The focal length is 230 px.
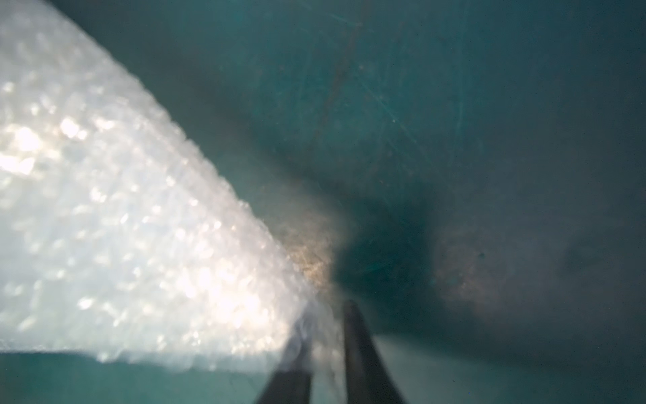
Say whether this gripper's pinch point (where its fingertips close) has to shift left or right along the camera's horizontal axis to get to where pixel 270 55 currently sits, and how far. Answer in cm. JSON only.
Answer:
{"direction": "left", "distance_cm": 2.6}

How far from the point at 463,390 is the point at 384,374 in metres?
0.08

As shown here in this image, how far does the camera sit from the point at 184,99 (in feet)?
0.42

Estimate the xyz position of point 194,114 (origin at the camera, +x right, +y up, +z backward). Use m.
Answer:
(-0.071, 0.043, -0.127)

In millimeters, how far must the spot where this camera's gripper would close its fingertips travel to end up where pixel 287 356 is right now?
30

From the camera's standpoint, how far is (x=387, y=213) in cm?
10.7

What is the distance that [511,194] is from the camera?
0.09m

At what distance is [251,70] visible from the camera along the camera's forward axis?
0.12 meters

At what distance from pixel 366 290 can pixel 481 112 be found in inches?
3.53

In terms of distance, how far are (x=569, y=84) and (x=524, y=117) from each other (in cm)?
1.8

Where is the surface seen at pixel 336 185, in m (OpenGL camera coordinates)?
(0.008, 0.006, -0.111)

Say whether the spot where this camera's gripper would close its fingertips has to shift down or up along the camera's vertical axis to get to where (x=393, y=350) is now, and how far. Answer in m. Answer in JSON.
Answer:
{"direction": "down", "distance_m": 0.019}

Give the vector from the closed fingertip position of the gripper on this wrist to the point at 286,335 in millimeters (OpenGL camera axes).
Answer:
(-15, -4, 0)

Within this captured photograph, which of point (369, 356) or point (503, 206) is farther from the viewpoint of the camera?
point (503, 206)

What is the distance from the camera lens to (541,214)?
9.2 cm

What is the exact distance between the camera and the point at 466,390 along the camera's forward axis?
0.343 feet

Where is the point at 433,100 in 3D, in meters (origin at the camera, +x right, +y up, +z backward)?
(0.049, 0.039, -0.098)

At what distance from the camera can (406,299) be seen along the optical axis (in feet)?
0.35

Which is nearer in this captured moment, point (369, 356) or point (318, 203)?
point (369, 356)

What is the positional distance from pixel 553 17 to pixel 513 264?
9.1 cm

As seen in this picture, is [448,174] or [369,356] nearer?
[369,356]

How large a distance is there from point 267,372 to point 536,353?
5.18 inches

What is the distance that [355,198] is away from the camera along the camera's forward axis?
0.11 meters

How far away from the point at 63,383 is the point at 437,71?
1.061ft

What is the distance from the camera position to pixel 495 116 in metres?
0.09
